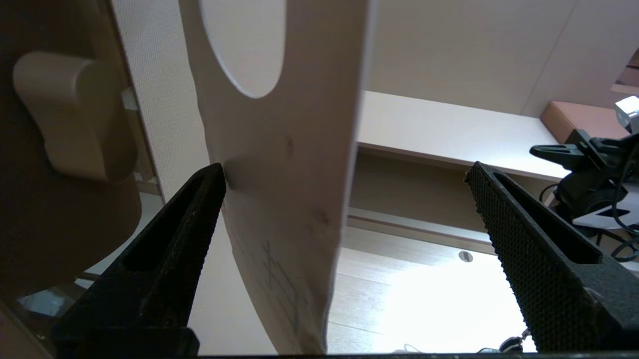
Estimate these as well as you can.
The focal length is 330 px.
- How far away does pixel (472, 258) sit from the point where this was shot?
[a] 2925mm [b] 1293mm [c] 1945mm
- [b] 1293mm
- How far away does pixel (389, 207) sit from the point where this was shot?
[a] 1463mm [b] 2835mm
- [a] 1463mm
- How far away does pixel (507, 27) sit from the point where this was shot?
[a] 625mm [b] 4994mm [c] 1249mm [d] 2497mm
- [c] 1249mm
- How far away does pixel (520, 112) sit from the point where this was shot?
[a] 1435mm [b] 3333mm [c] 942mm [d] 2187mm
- [a] 1435mm
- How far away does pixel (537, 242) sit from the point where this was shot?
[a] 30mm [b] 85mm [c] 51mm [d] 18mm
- [b] 85mm
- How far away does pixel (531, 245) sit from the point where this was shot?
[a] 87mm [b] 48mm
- [a] 87mm
